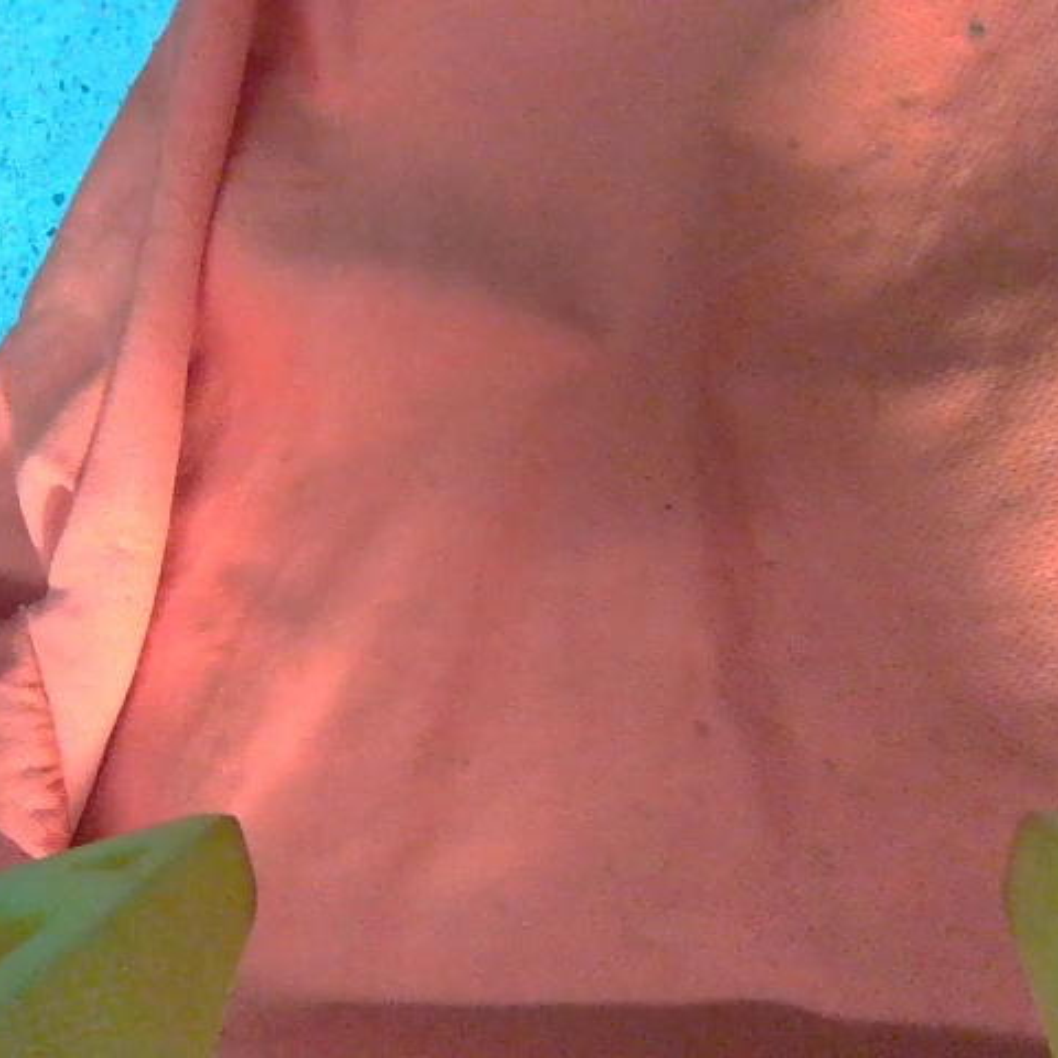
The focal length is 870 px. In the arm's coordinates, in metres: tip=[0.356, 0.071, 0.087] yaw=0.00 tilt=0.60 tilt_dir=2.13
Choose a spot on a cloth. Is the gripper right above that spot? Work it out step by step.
Cloth: at (627, 472)
Going straight down, the gripper lands at: (761, 736)
Error right in the picture ~ -0.026 m
Error up in the picture ~ 0.051 m
Picture right, in the arm's axes = (cos(yaw), sin(yaw)) = (cos(0.00), sin(0.00)) = (1.000, 0.000)
Picture up, in the arm's axes = (-sin(yaw), cos(yaw)) = (0.000, 1.000)
Move = error right * picture right + error up * picture up = -0.026 * (1.000, 0.000) + 0.051 * (0.000, 1.000) = (-0.026, 0.051) m
Target = tip + move = (0.356, 0.071) + (-0.026, 0.051) = (0.330, 0.122) m
Length of the move = sqrt((-0.026)**2 + 0.051**2) = 0.057 m
Lined up (within 0.02 m)? 0.057 >= 0.02, so no
